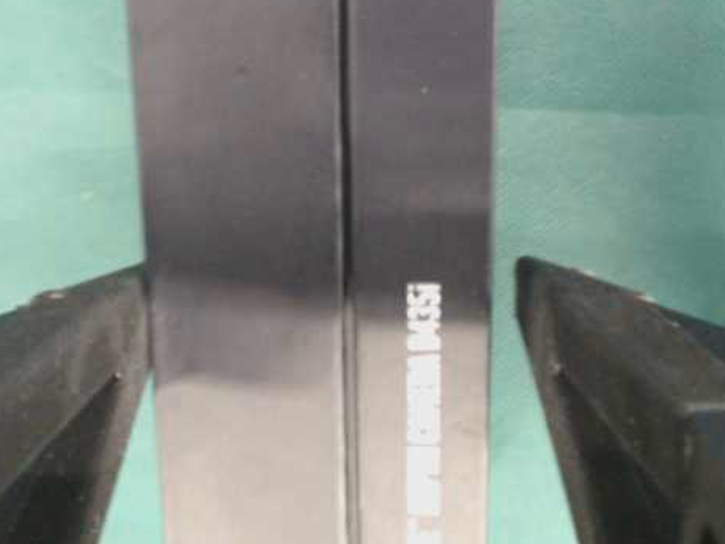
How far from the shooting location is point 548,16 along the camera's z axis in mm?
220

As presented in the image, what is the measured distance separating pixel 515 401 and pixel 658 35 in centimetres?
9.3

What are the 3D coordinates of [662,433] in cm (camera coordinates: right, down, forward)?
(3.0, 1.6, 10.4)

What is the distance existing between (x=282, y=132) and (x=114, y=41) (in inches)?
4.41

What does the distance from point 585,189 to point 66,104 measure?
0.394 ft

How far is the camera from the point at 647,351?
0.359 ft

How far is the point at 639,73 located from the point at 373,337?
0.368 feet

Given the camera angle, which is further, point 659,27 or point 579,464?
point 659,27

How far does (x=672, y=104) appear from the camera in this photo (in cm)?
22.3

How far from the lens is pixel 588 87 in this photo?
0.734ft

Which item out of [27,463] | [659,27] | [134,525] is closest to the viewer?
[27,463]

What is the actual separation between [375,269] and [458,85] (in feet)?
0.089

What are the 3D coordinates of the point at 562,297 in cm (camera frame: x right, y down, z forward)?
(2.7, 0.3, 13.7)

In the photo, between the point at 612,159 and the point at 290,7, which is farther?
the point at 612,159

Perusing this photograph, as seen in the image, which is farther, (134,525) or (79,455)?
(134,525)

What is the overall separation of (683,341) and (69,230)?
0.559 feet

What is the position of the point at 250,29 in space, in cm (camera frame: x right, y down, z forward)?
(-1.4, -3.1, 12.8)

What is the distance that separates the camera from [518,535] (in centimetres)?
26.2

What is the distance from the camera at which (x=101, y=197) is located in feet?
0.789

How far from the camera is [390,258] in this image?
0.138 m

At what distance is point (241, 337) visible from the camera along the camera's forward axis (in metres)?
0.142

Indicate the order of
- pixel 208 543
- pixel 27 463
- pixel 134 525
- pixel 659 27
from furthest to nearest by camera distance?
1. pixel 134 525
2. pixel 659 27
3. pixel 208 543
4. pixel 27 463

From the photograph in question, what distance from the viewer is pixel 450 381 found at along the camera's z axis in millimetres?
143
